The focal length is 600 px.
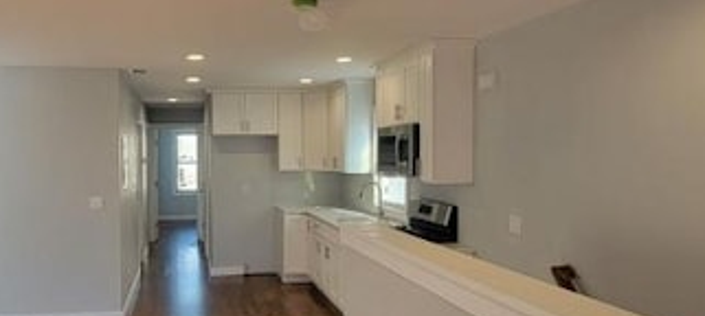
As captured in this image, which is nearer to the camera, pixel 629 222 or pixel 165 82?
pixel 629 222

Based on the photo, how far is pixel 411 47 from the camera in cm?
446

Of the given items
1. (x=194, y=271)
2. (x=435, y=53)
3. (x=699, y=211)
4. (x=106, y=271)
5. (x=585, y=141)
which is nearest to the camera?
(x=699, y=211)

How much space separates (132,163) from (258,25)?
371 centimetres

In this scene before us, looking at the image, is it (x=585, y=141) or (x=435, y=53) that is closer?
(x=585, y=141)

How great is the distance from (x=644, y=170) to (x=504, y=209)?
1.16 metres

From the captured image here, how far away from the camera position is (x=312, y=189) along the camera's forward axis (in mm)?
7492

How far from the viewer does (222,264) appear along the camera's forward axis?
7.23m

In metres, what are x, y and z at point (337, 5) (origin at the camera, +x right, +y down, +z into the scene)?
(-0.10, -0.79, 3.14)

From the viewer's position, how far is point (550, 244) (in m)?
3.54

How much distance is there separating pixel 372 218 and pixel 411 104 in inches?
66.6

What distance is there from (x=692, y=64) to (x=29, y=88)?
4.70 meters

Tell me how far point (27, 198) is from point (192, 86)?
2.35 m

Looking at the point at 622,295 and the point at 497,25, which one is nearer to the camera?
the point at 622,295

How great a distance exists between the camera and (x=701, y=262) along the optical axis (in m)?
2.63

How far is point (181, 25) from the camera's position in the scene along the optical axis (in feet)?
11.3

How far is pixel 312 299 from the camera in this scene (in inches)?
245

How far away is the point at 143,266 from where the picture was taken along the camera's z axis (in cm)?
756

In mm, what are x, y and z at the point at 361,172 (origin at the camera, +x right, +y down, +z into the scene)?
(54, 155, 6434)

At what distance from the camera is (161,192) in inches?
484

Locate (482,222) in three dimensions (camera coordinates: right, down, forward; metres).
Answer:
(0.85, 0.44, 4.24)

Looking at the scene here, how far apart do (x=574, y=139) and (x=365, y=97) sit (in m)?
3.23

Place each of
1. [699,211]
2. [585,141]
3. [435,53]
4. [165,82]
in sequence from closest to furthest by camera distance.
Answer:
[699,211] → [585,141] → [435,53] → [165,82]
